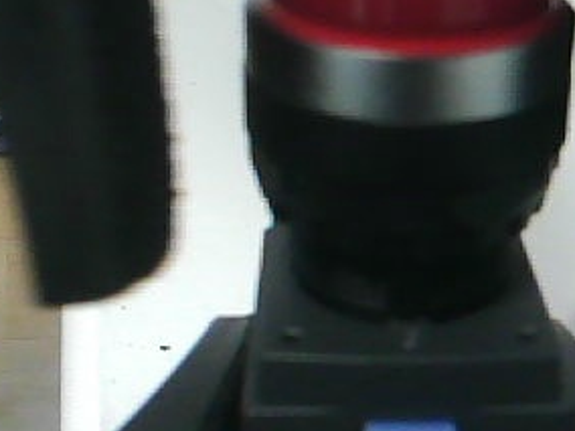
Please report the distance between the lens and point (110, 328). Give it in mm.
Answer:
379 millimeters
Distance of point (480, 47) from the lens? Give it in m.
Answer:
0.082 meters
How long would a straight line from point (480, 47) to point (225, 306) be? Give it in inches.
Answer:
12.6 inches
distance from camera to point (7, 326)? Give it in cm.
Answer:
108.7 centimeters
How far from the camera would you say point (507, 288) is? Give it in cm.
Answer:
9.9 centimeters
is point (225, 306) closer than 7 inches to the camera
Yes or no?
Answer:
No
